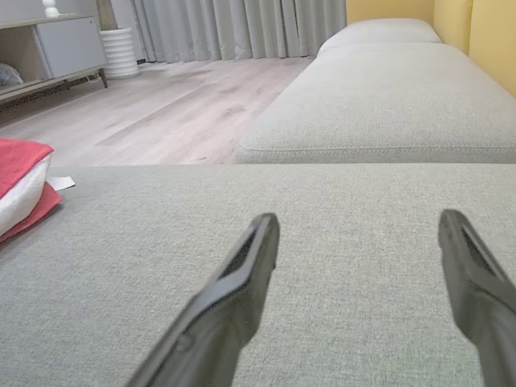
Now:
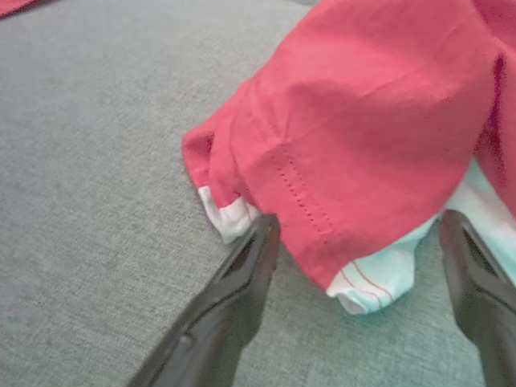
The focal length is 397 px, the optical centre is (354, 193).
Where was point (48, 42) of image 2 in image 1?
[62, 241]
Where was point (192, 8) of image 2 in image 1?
[164, 190]
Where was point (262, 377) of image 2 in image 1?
out of view
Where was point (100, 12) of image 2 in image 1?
[96, 211]
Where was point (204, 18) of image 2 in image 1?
[173, 195]
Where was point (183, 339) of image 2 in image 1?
on the gripper
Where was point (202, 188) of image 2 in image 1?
hidden
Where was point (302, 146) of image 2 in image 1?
hidden
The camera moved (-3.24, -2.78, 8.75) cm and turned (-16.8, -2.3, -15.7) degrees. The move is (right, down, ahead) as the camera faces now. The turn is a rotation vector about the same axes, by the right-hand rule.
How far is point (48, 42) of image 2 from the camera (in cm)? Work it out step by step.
Match in image 1: (62, 241)
Lens distortion: too large to triangulate
Depth ≈ 24.0 cm
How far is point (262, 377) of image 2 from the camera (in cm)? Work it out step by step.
Match in image 1: out of view, so can't triangulate
Depth ≈ 12.7 cm
